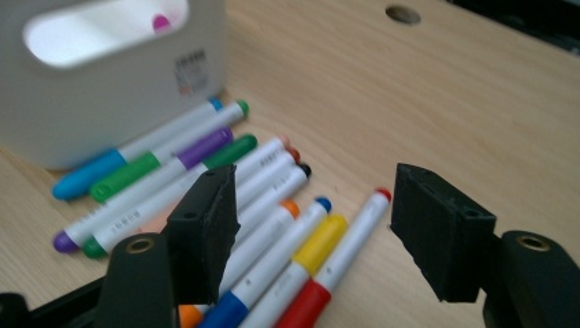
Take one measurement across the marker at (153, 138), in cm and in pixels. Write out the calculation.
Physical span ≈ 13.2 cm
Opposite edges: (55, 196), (218, 101)
Apparent span = √((218 - 55)² + (196 - 101)²) = 189 px
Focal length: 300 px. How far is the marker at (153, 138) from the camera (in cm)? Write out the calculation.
Depth = focal length × physical span / apparent span = 300 × 13.2 / 189 = 21.0 cm
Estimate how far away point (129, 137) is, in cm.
21.7
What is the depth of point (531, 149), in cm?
28.0
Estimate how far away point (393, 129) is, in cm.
27.6
